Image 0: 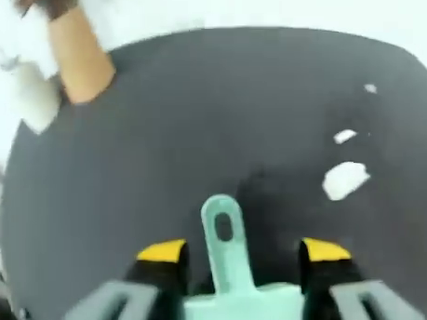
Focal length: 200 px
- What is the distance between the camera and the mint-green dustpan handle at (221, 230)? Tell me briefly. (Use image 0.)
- Estimated at 0.169 m.
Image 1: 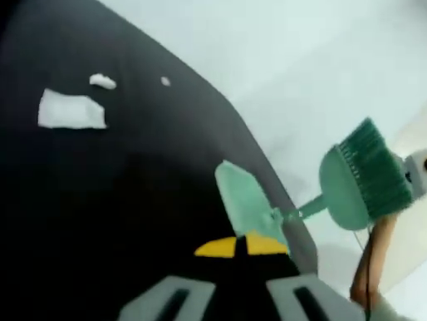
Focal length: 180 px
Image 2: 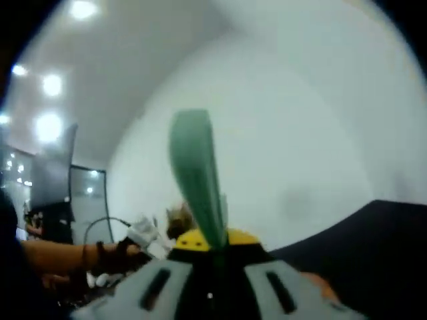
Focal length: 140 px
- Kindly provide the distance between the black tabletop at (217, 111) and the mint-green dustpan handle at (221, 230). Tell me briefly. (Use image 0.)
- Around 0.133 m, point to point.
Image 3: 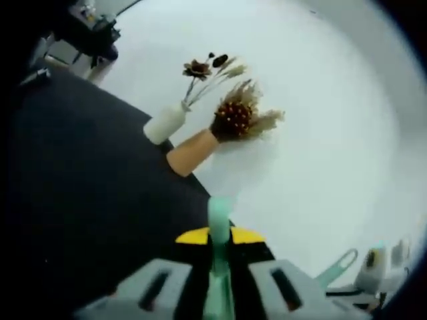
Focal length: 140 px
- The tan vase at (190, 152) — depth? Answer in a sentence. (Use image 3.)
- It's 0.359 m away.
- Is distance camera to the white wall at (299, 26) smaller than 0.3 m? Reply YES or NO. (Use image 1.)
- NO.
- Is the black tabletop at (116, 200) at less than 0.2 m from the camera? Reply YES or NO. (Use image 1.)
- YES.
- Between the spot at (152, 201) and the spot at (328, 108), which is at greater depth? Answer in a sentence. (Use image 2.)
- I think the spot at (152, 201).
